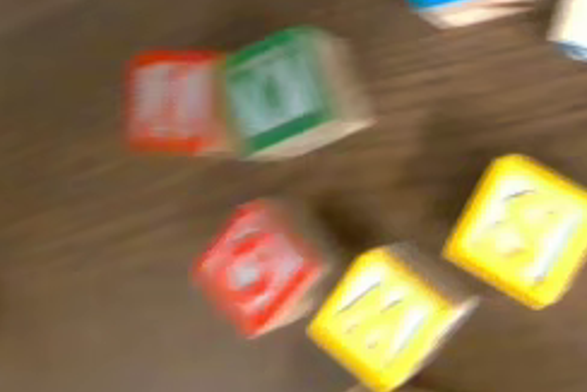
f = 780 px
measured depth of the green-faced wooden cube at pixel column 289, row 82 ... 23 cm
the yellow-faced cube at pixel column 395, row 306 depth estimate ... 22 cm
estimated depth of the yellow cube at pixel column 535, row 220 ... 20 cm
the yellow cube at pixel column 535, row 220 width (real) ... 3 cm
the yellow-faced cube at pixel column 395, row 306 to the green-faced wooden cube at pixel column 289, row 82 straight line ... 7 cm
